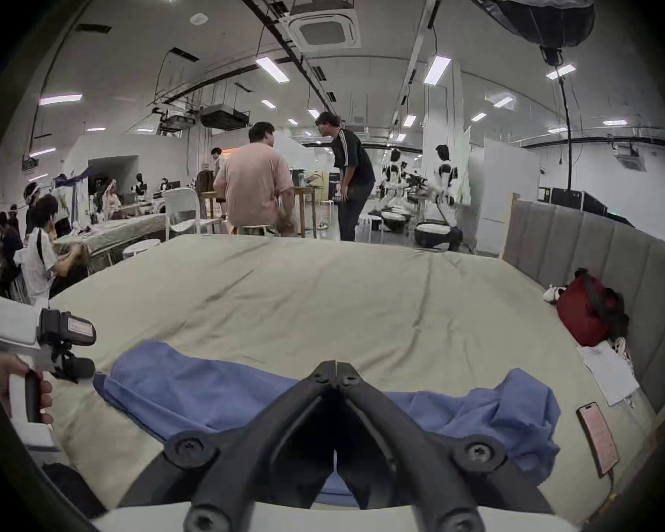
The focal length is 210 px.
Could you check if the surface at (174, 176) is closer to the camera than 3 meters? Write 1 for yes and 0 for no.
0

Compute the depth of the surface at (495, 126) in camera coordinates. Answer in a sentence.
From where the picture was taken, the surface at (495, 126) is about 4.42 meters away.

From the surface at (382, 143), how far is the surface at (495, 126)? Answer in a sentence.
distance from the surface at (382, 143) to the surface at (495, 126) is roughly 4.26 meters

